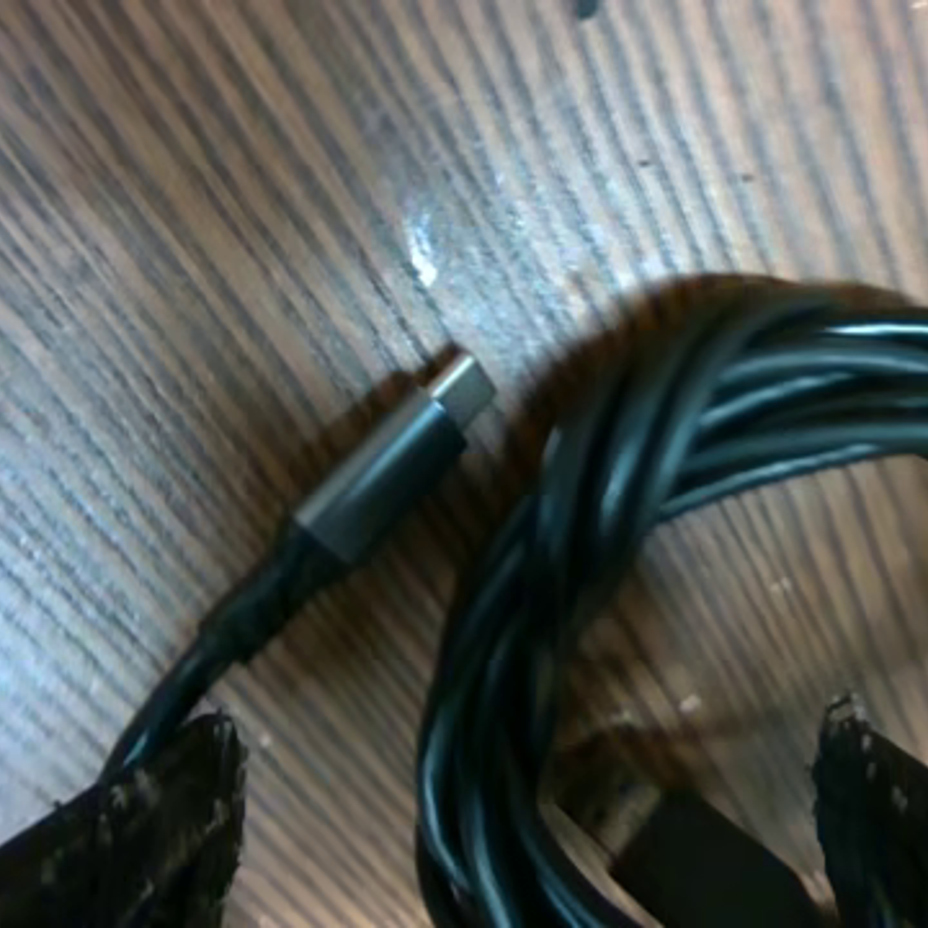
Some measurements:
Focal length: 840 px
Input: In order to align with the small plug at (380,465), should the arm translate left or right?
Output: Left.
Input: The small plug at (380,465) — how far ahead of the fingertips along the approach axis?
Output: Roughly 1.9 cm.
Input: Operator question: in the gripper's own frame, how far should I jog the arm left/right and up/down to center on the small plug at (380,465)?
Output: 1.8 cm to the left, 2.8 cm up.
